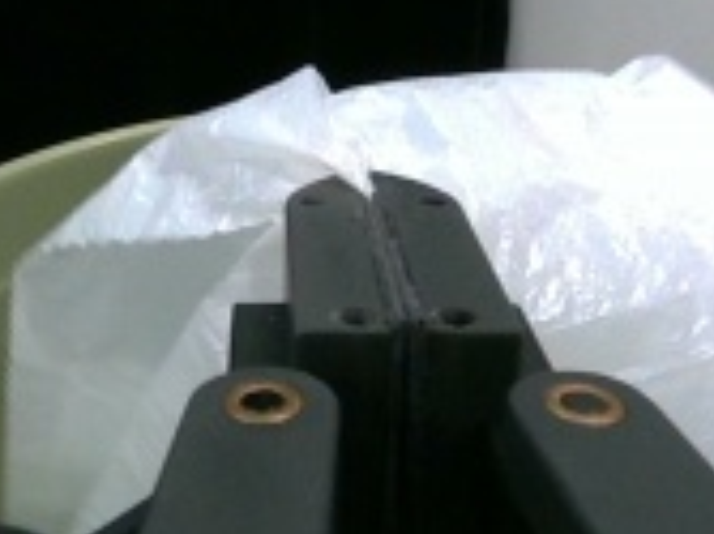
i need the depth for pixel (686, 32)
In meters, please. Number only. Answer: 1.79
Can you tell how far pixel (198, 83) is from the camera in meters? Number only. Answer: 1.56
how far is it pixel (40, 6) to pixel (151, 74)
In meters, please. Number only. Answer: 0.24
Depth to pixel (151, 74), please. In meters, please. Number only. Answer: 1.49
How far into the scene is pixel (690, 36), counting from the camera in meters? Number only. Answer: 1.78
